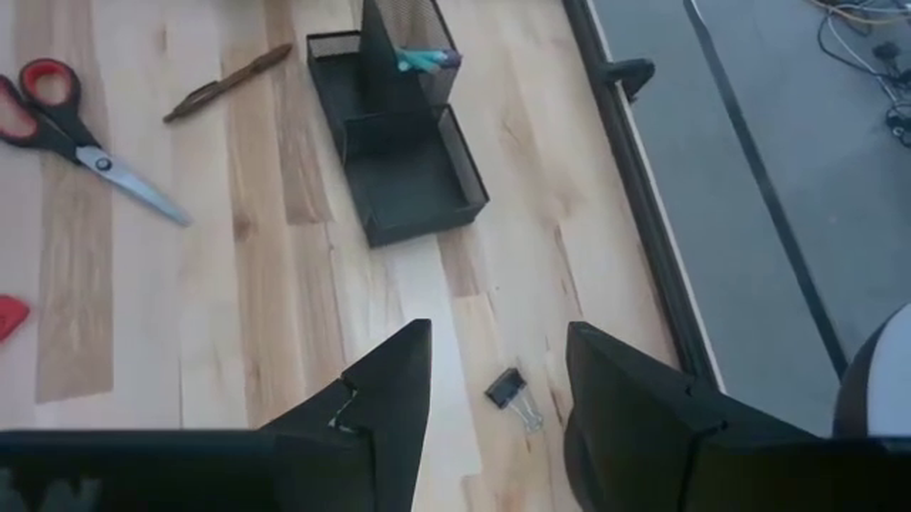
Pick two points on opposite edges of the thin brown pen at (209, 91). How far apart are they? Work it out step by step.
Actual size ~ 13.8 cm
Edge pixels: (163, 120), (290, 44)
Apparent size = sqrt((290 - 163)**2 + (120 - 44)**2) = 148 px
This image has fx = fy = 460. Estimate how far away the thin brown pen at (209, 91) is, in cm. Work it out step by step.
Distance from the camera = focal length * actual size / apparent size = 460 * 13.8 / 148 = 42.9 cm
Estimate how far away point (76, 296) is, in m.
0.342
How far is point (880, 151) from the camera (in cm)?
209.3
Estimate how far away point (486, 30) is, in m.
0.530
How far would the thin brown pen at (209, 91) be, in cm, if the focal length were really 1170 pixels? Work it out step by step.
Distance from the camera = focal length * actual size / apparent size = 1170 * 13.8 / 148 = 109.1 cm
